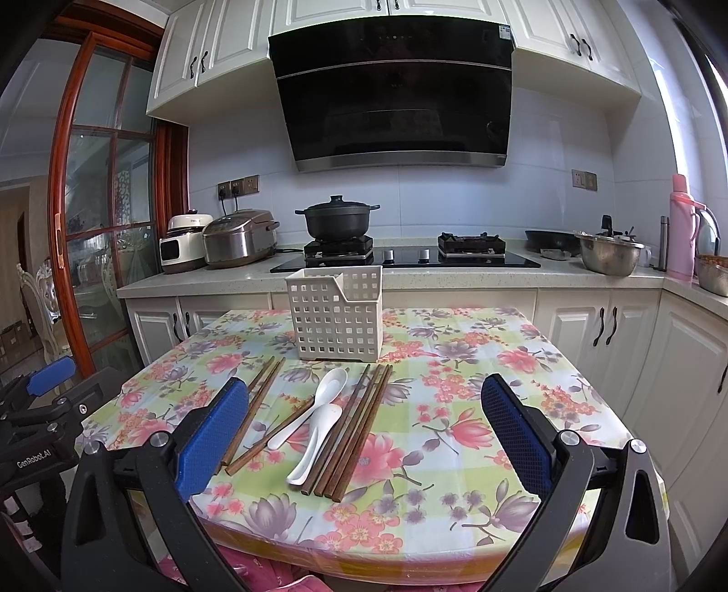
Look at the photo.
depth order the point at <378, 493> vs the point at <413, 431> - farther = the point at <413, 431>
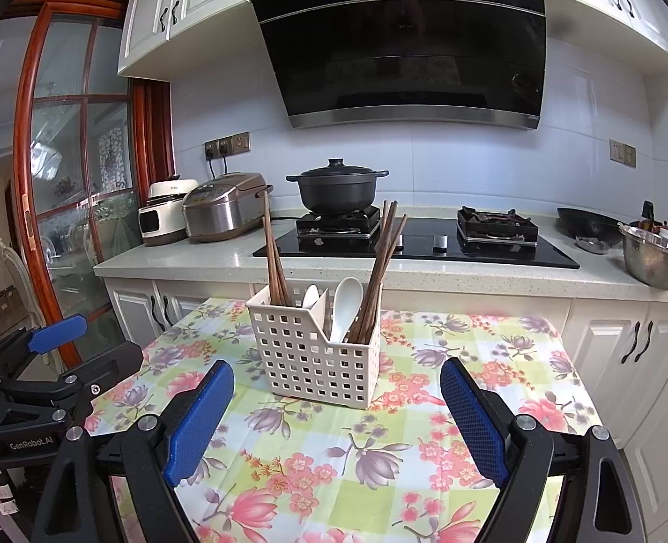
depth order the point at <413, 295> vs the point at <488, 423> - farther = the point at <413, 295>
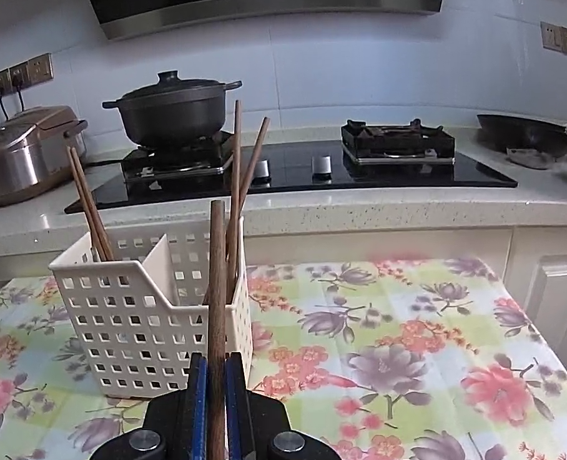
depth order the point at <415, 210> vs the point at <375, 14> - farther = the point at <375, 14>
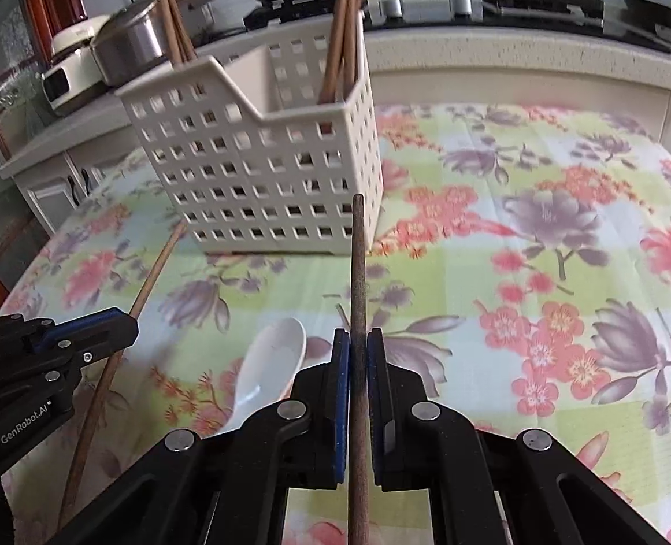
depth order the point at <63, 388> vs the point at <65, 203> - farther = the point at <65, 203>
